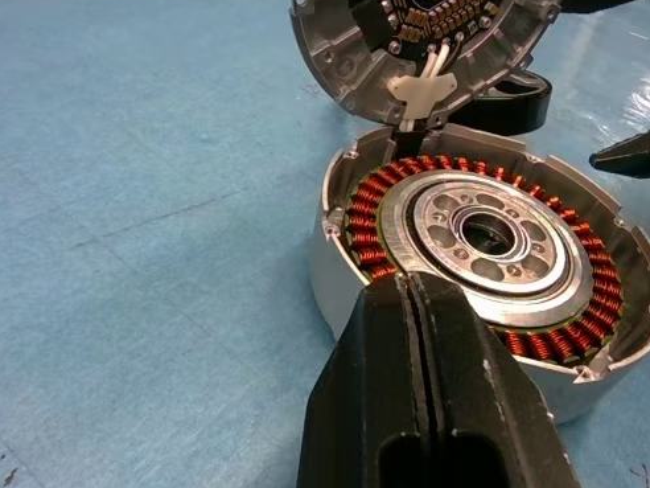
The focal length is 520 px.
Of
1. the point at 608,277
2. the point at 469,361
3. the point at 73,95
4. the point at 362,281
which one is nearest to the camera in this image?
the point at 469,361

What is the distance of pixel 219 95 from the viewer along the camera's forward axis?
221mm

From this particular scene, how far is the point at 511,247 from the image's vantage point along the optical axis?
14.2 cm

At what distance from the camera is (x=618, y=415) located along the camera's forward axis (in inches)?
5.53

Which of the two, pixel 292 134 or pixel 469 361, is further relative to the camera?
pixel 292 134

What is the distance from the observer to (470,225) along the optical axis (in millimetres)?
148

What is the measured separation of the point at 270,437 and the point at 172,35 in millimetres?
208

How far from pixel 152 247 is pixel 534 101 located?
0.156 m

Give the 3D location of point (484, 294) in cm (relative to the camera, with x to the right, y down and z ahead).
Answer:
(4.0, 1.3, 12.9)

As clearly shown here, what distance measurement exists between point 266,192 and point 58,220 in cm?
6.3

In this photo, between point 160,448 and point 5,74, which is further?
point 5,74

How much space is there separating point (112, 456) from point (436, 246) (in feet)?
0.283

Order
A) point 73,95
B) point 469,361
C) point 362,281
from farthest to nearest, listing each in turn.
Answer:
point 73,95 > point 362,281 > point 469,361

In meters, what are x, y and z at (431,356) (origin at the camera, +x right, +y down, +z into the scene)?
(0.014, 0.015, 0.071)

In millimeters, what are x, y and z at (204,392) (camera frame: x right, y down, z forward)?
(-28, 34, 123)

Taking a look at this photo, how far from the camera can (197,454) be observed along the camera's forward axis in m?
0.113

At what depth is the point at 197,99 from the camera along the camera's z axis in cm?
21.5

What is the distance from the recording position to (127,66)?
0.224m

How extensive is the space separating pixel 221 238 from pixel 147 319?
0.035m

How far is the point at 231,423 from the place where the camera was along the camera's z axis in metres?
0.118

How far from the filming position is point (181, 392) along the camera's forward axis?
0.123 meters

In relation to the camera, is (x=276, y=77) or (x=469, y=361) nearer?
(x=469, y=361)
